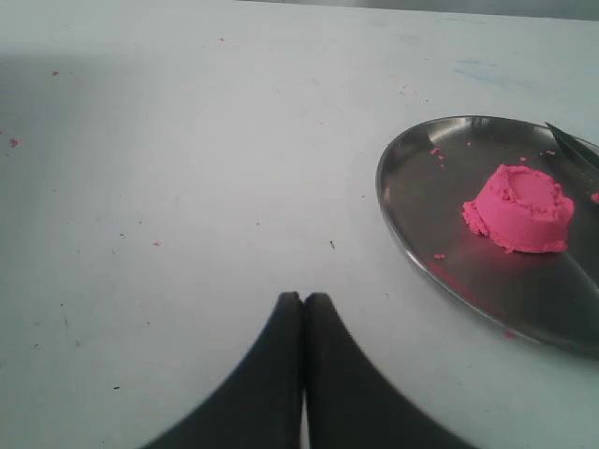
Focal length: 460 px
Q: Quick one: the plate seen at <412, 235> or the table seen at <188, 140>, which is farther out from the camera?
A: the table
Q: Estimate the distance from the camera to the pink dough seen at <521, 209>. A rough figure will do. Write numbers in words.
A: twelve inches
Q: How far away from the viewer does the spot at pixel <476, 352> sit? A rough figure will do. Write numbers in words.
A: ten inches
Q: What depth does the camera see the spot at pixel <239, 122> at? A rough figure will do. Write numbers in words.
A: seventeen inches
Q: How far back from the lens is the spot at pixel <76, 135>? A rough figure will do. Write numbers in words.
A: fifteen inches
